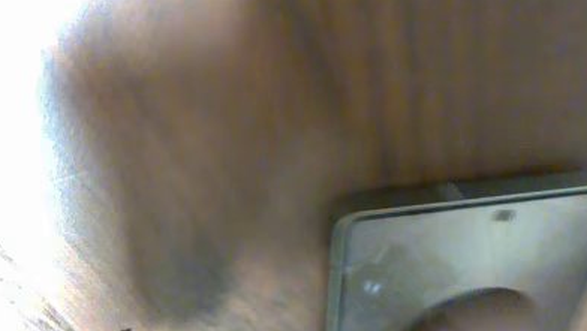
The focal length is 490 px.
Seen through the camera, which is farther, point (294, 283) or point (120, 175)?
point (294, 283)

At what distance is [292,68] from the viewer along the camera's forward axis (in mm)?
87

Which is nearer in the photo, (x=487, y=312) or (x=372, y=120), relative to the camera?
(x=372, y=120)

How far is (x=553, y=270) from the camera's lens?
0.130 meters

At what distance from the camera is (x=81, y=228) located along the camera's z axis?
0.095 metres

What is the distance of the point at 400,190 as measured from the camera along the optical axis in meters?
0.107

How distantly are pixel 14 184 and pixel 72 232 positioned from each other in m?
0.013

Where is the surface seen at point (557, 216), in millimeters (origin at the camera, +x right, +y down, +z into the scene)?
(68, 13, 118)

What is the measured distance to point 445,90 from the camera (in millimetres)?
96

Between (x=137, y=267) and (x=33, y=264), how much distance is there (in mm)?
18

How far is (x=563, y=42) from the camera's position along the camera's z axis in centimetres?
9.7

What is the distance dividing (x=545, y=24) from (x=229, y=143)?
0.219ft

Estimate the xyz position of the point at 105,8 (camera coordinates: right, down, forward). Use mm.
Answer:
(-27, -23, 77)

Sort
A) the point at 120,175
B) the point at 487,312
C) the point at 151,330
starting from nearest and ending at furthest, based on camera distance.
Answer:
the point at 120,175 → the point at 151,330 → the point at 487,312

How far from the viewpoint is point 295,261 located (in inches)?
4.39

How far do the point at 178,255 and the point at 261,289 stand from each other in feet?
0.071

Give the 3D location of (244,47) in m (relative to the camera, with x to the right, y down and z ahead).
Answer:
(-0.008, -0.020, 0.084)

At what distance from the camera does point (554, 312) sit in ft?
0.470

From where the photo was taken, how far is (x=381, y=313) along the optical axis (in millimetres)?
126

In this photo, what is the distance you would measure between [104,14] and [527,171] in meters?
0.095

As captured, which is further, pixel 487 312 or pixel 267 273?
pixel 487 312

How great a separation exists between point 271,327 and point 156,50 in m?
0.072

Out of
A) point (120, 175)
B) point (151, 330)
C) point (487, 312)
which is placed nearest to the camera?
point (120, 175)
